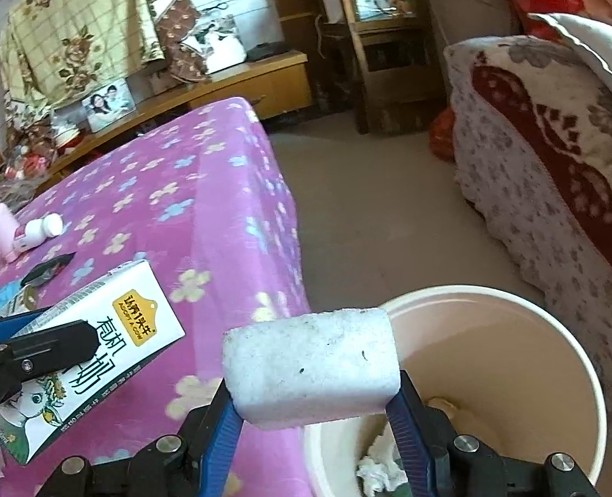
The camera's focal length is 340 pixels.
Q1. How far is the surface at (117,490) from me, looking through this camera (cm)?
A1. 5.5

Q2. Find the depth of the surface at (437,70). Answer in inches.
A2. 48.8

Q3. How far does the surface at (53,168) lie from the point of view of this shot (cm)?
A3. 127.1

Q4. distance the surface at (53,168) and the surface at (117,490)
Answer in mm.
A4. 1756

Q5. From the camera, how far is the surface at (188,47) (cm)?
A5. 131.7

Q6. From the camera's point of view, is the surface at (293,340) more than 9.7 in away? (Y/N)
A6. N

